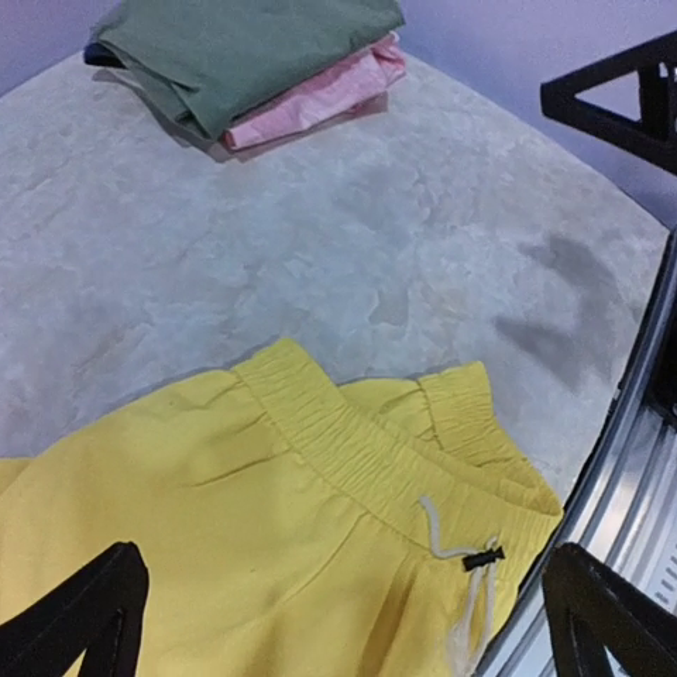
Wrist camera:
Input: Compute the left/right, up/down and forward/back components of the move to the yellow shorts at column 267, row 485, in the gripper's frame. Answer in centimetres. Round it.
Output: The gripper should go 4 centimetres left, 10 centimetres down and 14 centimetres forward.
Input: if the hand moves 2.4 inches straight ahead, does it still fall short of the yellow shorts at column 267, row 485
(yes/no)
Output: Yes.
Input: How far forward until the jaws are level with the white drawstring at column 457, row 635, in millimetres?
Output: Close to 76 millimetres.
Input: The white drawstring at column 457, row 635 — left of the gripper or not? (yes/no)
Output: No.
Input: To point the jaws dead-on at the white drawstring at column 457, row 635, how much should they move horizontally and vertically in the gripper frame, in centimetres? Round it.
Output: It's 6 centimetres right and 17 centimetres down.
